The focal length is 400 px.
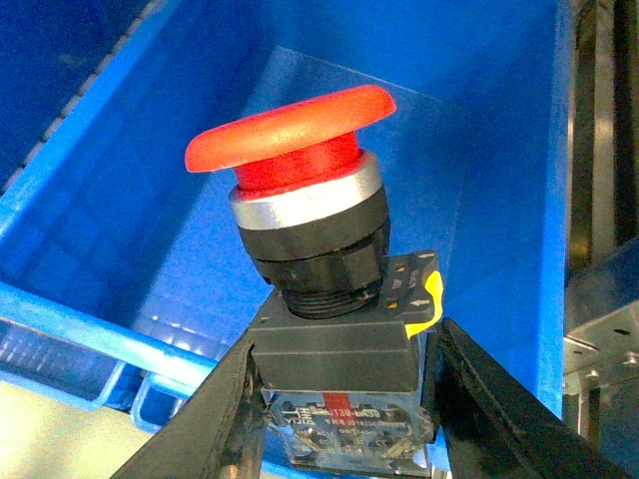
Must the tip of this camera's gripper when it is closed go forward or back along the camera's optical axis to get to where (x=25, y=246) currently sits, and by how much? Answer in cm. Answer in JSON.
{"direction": "forward", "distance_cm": 12.5}

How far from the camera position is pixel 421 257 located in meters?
0.086

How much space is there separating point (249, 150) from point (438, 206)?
420 millimetres

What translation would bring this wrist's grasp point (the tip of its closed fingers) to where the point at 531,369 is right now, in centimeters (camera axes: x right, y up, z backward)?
(11.4, -5.0, -12.7)

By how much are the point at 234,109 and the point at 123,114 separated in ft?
0.664

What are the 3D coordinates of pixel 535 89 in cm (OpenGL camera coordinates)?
(20.2, 14.6, -36.9)

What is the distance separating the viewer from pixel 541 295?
0.244 m

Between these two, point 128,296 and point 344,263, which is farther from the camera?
point 128,296

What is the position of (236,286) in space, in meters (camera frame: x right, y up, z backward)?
(-0.080, -0.041, -0.381)

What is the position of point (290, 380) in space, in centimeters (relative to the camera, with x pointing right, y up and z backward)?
(-0.6, -2.7, -8.0)

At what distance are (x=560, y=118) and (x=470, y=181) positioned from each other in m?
0.134

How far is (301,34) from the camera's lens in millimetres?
506

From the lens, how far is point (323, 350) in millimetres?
75

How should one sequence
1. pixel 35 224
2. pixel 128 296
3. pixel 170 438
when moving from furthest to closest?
pixel 128 296
pixel 35 224
pixel 170 438

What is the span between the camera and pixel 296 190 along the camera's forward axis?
6.6 centimetres

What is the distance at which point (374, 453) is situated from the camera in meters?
0.085

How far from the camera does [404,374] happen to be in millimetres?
72

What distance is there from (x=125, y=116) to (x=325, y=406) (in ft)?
0.906

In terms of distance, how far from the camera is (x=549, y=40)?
37.8 centimetres

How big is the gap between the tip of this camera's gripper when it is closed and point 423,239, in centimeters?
35.1

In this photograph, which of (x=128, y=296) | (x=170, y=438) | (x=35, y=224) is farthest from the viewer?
(x=128, y=296)

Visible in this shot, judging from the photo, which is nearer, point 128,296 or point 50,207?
point 50,207

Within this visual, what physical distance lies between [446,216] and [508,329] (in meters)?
0.204

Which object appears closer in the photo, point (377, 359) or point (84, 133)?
point (377, 359)

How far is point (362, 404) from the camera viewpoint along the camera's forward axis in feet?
0.259

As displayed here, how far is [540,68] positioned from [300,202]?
1.332 ft

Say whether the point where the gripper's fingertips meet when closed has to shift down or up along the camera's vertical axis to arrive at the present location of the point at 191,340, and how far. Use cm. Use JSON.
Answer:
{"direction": "down", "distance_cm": 6.3}
